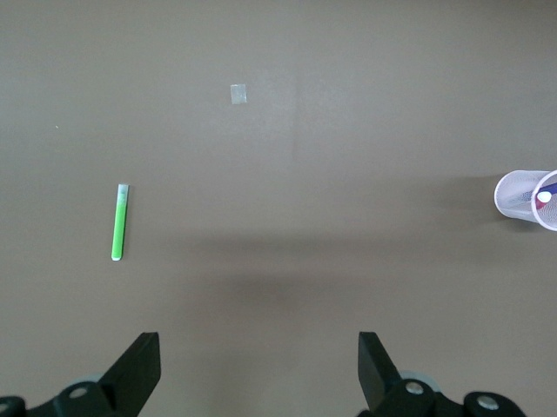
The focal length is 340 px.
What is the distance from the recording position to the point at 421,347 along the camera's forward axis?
1.989 ft

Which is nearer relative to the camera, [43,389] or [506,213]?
[506,213]

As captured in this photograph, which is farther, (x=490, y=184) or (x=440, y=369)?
(x=440, y=369)

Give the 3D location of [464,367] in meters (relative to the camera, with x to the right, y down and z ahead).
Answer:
(0.335, 0.285, 0.612)

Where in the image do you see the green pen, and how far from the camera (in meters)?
(120, 222), 0.568 meters

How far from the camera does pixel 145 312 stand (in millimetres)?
598

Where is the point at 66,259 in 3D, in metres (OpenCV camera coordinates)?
(-0.375, 0.082, 0.584)

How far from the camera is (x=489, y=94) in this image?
0.541 metres

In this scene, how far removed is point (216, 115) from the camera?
1.794 feet

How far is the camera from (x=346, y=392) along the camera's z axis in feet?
2.033

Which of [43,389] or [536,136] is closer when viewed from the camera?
[536,136]

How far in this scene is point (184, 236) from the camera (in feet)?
1.895

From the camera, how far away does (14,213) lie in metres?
0.572

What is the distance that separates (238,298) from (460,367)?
0.426 metres

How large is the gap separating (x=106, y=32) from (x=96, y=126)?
0.148 m

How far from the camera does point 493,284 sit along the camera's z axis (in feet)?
1.933

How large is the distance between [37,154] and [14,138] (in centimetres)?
4.4

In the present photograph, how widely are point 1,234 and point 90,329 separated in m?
0.225
